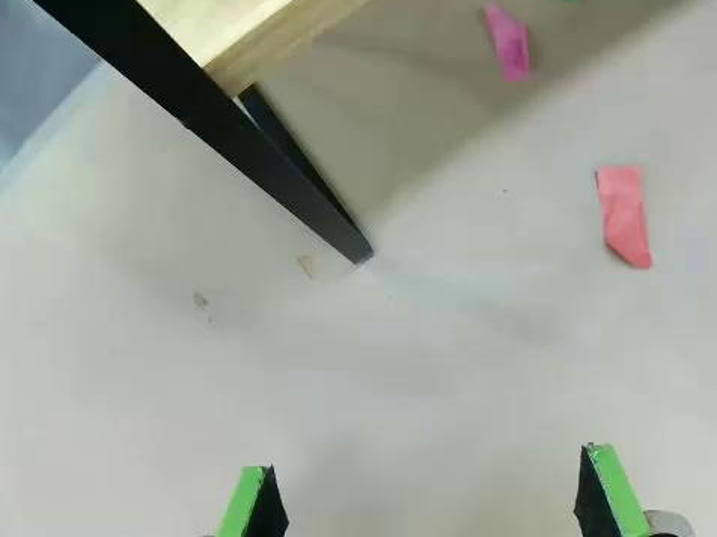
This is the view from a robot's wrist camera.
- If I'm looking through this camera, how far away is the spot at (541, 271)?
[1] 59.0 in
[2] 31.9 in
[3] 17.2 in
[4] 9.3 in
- 4
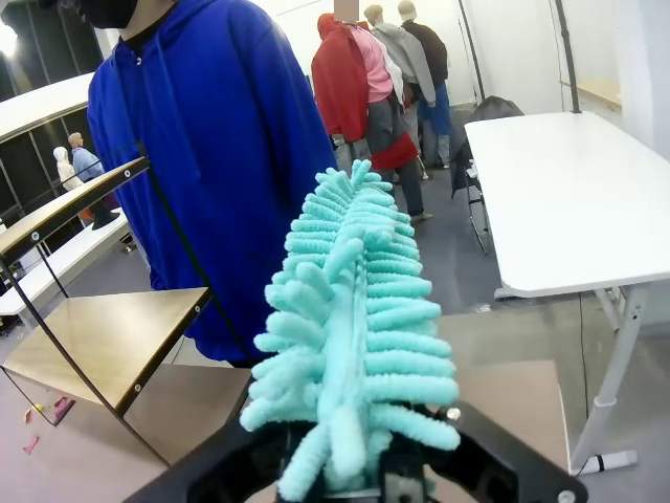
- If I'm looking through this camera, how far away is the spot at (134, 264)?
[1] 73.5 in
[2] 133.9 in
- 2
